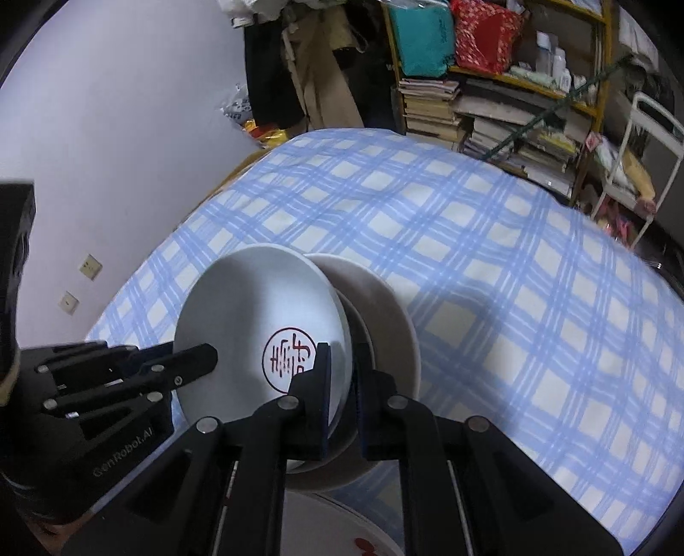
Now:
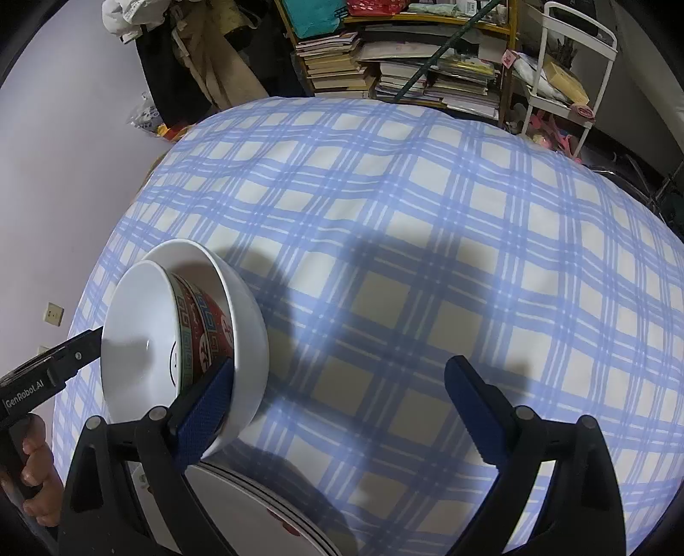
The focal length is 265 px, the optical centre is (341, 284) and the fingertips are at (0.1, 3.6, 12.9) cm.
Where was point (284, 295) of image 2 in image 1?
[421, 338]
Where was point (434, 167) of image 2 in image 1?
[550, 250]
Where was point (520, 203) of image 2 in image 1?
[605, 295]
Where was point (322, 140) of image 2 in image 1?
[455, 195]
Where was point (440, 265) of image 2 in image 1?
[549, 339]
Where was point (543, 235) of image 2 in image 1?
[616, 326]
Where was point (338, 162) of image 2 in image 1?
[473, 223]
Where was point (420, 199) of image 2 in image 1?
[539, 278]
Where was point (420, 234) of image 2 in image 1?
[538, 308]
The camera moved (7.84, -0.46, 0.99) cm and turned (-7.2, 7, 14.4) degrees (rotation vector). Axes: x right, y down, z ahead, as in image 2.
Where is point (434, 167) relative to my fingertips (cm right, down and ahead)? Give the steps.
In image 1: (550, 250)
Lens distortion: too large to triangulate
Estimated depth ≈ 18.9 cm
Right of the camera ≈ 7.5 cm
Down from the camera ≈ -9.4 cm
Offset = (right, down, depth) - fingertips = (7.5, -9.4, 18.9) - (0.1, 3.6, 12.9) = (7.4, -13.0, 6.0) cm
Between the fingers? no
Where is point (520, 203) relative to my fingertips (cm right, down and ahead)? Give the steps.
In image 1: (605, 295)
Lens distortion: too large to triangulate
Estimated depth ≈ 16.7 cm
Right of the camera ≈ 14.2 cm
Down from the camera ≈ -6.4 cm
Offset = (right, down, depth) - fingertips = (14.2, -6.4, 16.7) - (0.1, 3.6, 12.9) = (14.1, -10.0, 3.8) cm
Between the fingers? no
